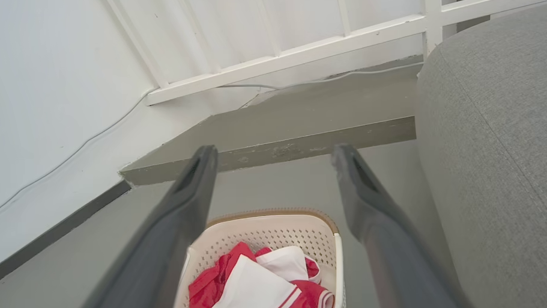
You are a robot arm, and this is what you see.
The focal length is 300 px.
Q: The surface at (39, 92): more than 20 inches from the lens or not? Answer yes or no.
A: yes
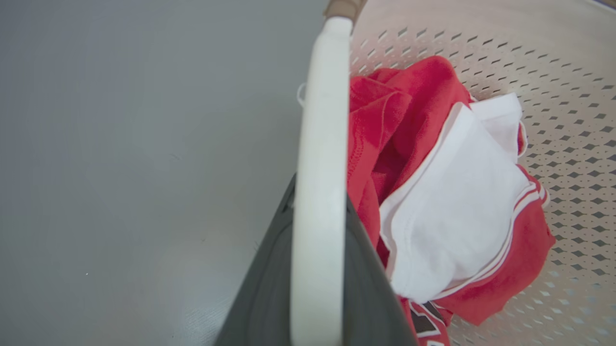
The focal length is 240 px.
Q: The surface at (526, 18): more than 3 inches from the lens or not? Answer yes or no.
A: yes
